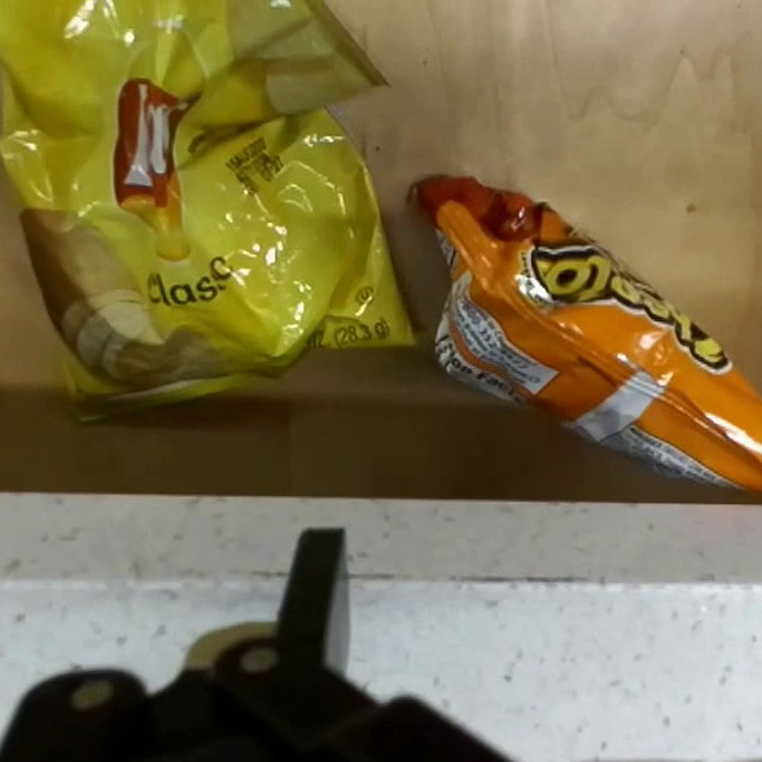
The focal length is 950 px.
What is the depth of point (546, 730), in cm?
22.1
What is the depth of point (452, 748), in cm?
8.9
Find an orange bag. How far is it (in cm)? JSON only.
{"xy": [566, 340], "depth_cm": 23.0}
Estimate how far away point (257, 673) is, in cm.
10.8
